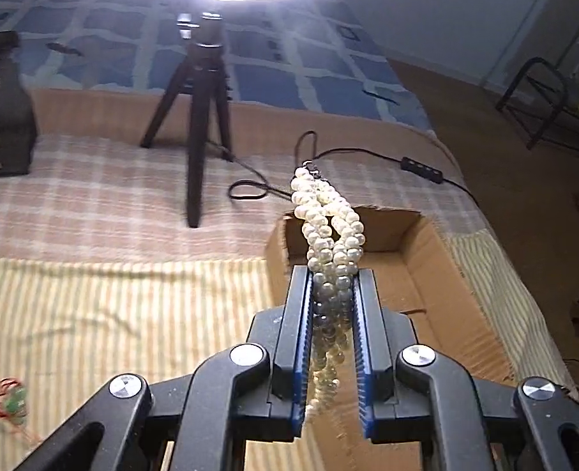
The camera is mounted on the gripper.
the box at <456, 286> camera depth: 36.3 centimeters
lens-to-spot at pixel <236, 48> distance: 68.2 centimeters
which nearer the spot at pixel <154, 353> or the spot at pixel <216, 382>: the spot at pixel <216, 382>
